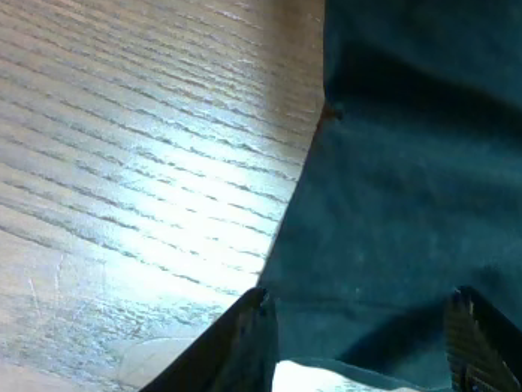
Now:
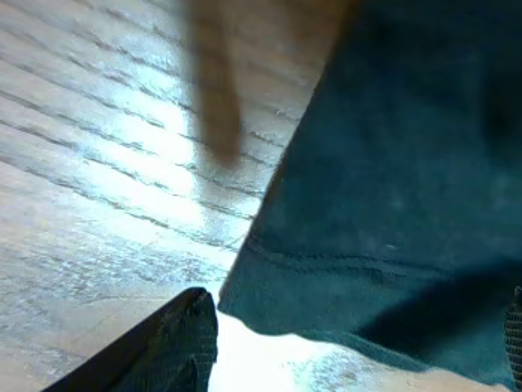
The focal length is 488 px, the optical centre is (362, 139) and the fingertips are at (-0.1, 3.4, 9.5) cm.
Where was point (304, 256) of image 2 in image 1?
[295, 300]
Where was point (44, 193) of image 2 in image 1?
[115, 262]
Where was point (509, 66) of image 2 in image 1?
[427, 160]
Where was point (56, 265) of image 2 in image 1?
[120, 314]
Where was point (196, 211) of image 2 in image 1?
[219, 270]
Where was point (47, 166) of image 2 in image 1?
[118, 243]
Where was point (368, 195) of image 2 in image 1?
[339, 252]
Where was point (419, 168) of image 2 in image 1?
[373, 231]
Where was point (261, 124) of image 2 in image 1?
[261, 206]
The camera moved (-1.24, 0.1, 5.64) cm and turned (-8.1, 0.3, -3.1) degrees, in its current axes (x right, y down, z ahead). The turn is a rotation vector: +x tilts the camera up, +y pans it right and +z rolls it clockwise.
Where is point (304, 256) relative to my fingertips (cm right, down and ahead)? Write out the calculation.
Same point in image 1: (295, 300)
Lens distortion: small
With the camera's turn undone = (295, 300) rotated by (8.1, -0.3, 3.1) degrees = (288, 223)
Parallax in y = 223 - 256 = -33 px
Pixels from centre = 223 - 139 = 84 px
Depth = (focal length · move down - pixels from centre · move ahead) / parallax = (488 · 0.1 - 84 · 5.64) / (-33) = (48.8 - 473.76) / (-33) = -424.96 / (-33) = 12.9 cm
Right of the camera = (x - centre x) · depth / focal length = (304 - 362) · 12.9 / 488 = -1.5 cm
Down from the camera = (y - centre y) · depth / focal length = (256 - 139) · 12.9 / 488 = 3.1 cm
Offset = (right, down, depth) - fingertips = (-1.5, 3.1, 12.9) - (-0.1, 3.4, 9.5) = (-1.4, -0.3, 3.4) cm
Between the fingers? no
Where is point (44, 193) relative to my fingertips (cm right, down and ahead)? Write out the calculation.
Same point in image 1: (115, 262)
Lens distortion: small
With the camera's turn undone = (115, 262) rotated by (8.1, -0.3, 3.1) degrees = (113, 178)
Parallax in x = 113 - 44 = 69 px
Pixels from centre = 113 - 362 = -249 px
Depth = (focal length · move right - pixels from centre · move ahead) / parallax = (488 · (-1.24) - (-249) · 5.64) / 69 = (-605.12 - (-1404.36)) / 69 = 799.24 / 69 = 11.6 cm
Right of the camera = (x - centre x) · depth / focal length = (44 - 362) · 11.6 / 488 = -7.6 cm
Down from the camera = (y - centre y) · depth / focal length = (193 - 139) · 11.6 / 488 = 1.3 cm
Offset = (right, down, depth) - fingertips = (-7.6, 1.3, 11.6) - (-0.1, 3.4, 9.5) = (-7.5, -2.1, 2.1) cm
Between the fingers? no
